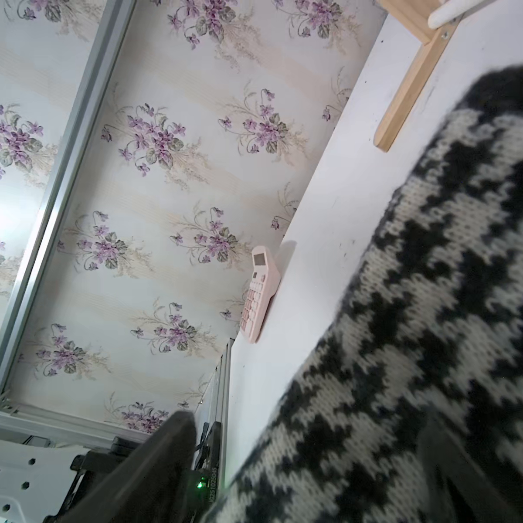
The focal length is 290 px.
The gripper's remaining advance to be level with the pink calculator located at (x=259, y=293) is 32 centimetres.
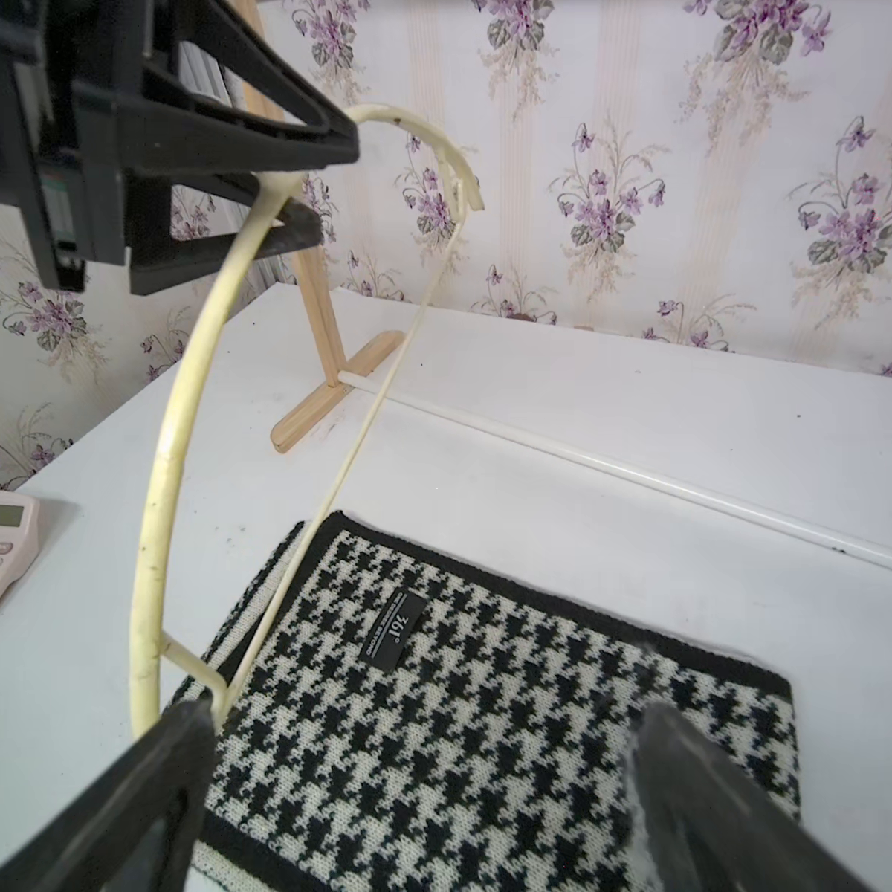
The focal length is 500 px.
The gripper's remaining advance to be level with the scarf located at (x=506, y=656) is 18 centimetres.
